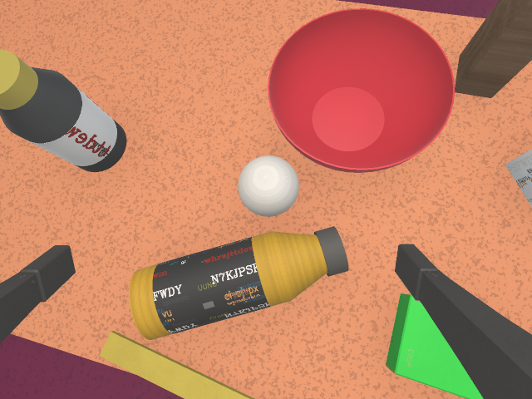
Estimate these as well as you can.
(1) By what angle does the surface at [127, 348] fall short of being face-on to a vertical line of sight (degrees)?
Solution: around 0°
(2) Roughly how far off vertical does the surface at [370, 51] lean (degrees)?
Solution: around 37°
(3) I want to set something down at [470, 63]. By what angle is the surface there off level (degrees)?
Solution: around 90°
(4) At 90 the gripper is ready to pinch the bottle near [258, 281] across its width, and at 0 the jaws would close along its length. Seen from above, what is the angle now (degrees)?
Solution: around 15°
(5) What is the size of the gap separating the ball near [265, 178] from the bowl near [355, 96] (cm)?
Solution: around 1.1 cm
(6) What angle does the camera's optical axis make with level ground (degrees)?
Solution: around 75°
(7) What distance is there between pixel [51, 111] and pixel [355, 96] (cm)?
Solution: around 21.2 cm
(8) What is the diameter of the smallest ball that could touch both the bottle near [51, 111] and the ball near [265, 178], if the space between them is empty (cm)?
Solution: around 10.7 cm
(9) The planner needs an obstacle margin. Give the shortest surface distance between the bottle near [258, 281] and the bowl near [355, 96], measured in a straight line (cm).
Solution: around 3.6 cm
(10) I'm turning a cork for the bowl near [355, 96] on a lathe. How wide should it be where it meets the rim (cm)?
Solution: around 11.5 cm
